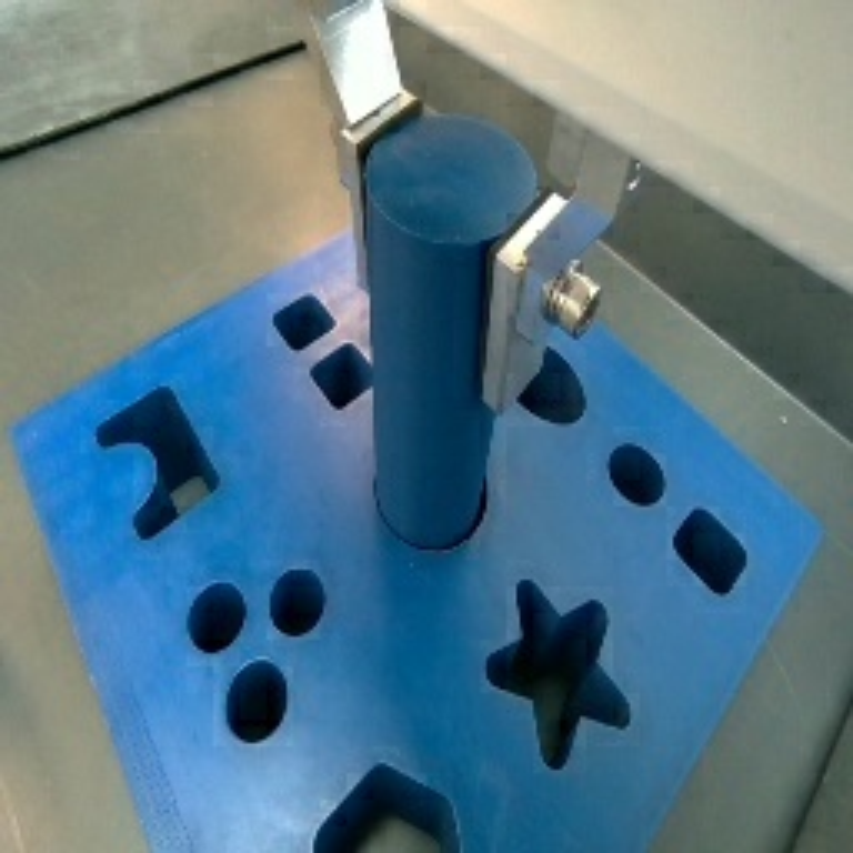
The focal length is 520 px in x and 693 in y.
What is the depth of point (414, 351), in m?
0.12
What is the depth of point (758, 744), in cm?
20.6
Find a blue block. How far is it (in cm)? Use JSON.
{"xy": [274, 671], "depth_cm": 16.5}
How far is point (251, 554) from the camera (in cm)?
18.1
